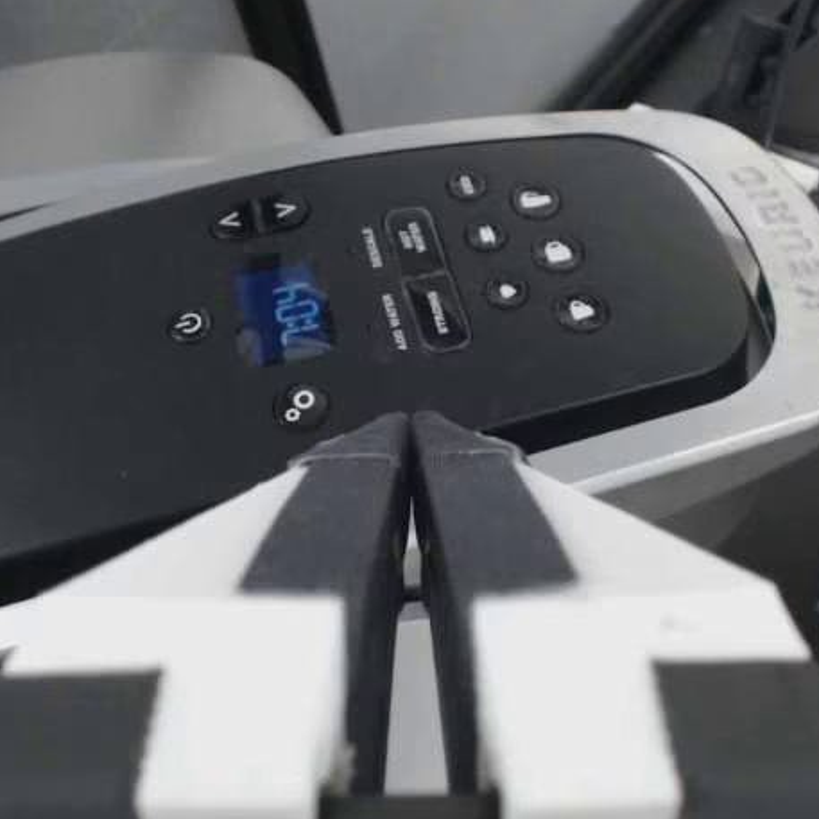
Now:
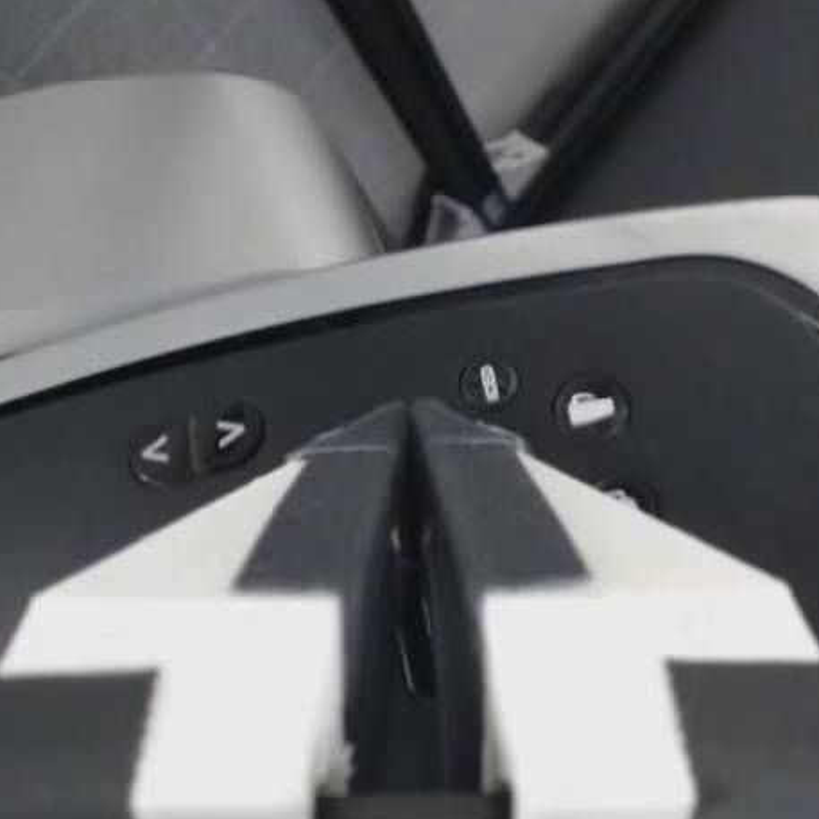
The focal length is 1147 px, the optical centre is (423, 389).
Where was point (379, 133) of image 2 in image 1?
hidden
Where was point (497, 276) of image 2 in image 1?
[458, 140]
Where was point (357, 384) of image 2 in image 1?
[361, 193]
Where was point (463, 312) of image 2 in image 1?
[436, 156]
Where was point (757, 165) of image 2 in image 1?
hidden
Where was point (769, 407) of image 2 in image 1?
[650, 210]
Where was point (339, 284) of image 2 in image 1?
[344, 142]
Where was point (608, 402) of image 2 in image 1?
[541, 204]
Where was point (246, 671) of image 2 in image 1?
on the gripper
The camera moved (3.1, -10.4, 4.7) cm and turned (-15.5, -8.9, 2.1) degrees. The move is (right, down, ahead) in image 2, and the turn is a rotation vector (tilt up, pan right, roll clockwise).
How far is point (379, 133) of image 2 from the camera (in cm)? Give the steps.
Same point in image 1: hidden, so can't triangulate
Depth by eye ≈ 44.2 cm
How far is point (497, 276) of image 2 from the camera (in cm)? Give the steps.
Same point in image 1: (458, 140)
Lens distortion: small
Without the rotation = (458, 140) rotated by (15.5, 8.9, -2.1) degrees = (637, -228)
Parallax in y = -228 - 276 = -504 px
Pixels from centre = -228 - 389 = -617 px
Depth = (focal length × move down - pixels from centre × move ahead) / parallax = (1147 × (-10.4) - (-617) × 4.7) / (-504) = (-11928.8 - (-2899.9)) / (-504) = -9028.9 / (-504) = 17.9 cm
